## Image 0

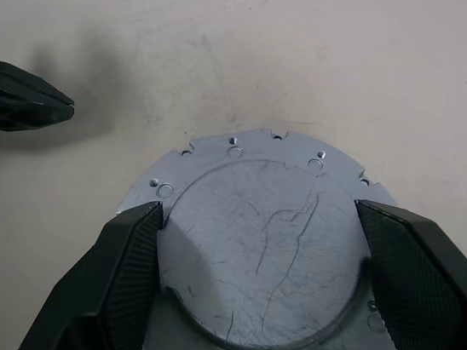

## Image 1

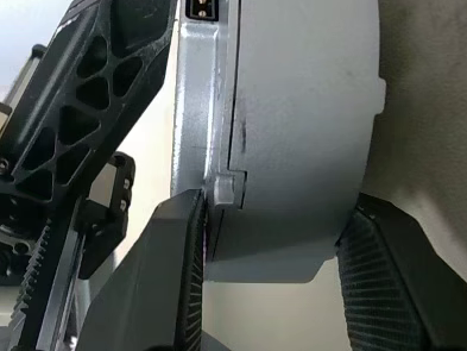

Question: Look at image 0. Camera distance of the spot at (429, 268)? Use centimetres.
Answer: 6.6

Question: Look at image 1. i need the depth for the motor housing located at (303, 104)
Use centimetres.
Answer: 7.7

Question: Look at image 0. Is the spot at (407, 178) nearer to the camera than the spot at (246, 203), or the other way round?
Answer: spot at (246, 203)

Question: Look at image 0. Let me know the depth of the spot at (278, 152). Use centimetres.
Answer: 11.2

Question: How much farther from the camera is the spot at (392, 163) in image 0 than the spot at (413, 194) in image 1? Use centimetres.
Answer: 5.3

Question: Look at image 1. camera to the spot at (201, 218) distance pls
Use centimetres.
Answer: 8.3

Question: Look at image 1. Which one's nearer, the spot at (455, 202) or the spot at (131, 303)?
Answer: spot at (131, 303)

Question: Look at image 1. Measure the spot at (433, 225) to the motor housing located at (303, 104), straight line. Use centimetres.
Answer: 4.2

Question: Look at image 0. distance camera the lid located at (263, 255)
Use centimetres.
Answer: 9.1

